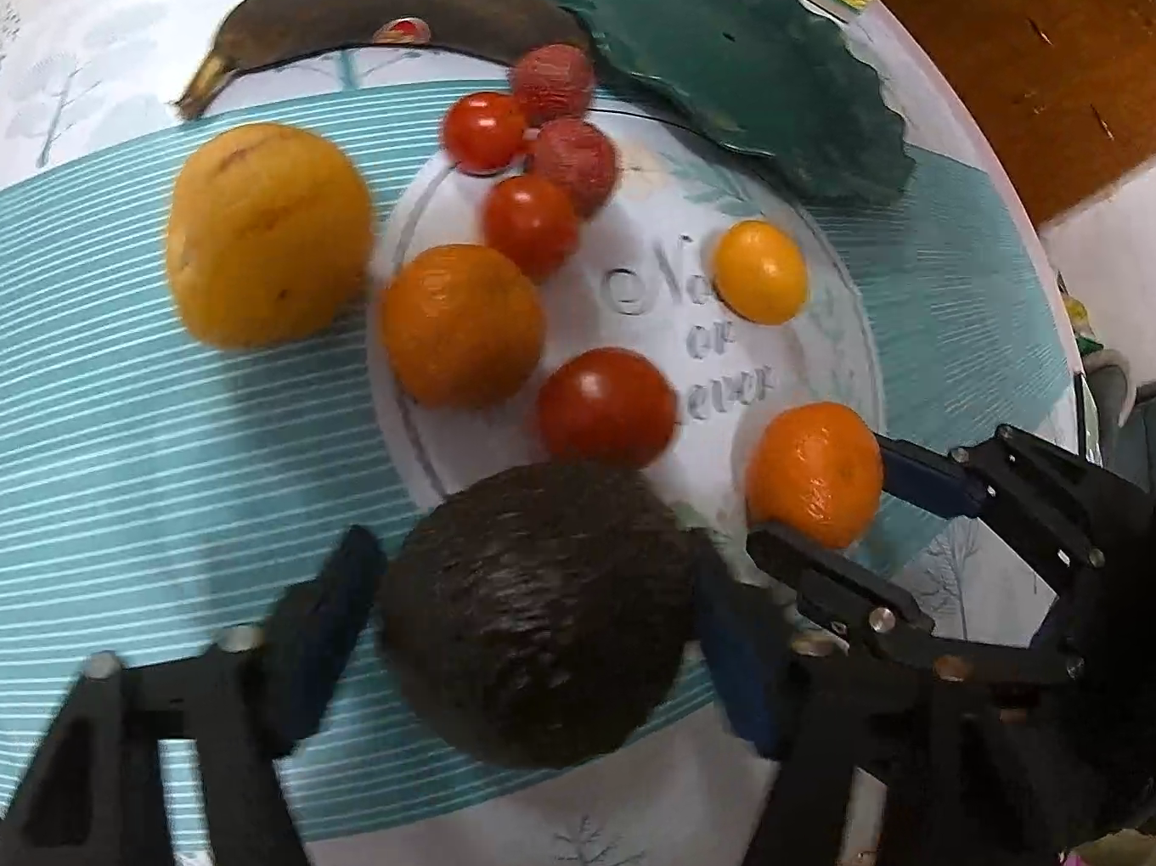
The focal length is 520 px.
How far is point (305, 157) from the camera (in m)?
0.09
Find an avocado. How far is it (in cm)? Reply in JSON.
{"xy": [534, 604], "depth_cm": 8.0}
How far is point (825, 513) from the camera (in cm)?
12.2
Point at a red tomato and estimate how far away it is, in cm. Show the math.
Pixel: (606, 407)
Opposite edges: (539, 397), (675, 413)
Size in the image = sqrt((675 - 539)^2 + (413 - 397)^2) = 137 px
Real size: about 3.5 cm
Depth = focal length * real size / size in the image = 520 * 3.5 / 137 = 13.3 cm
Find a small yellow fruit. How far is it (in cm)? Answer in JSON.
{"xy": [270, 212], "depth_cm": 8.8}
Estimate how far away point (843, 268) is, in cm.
19.9
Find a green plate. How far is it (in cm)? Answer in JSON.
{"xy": [714, 32], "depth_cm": 21.8}
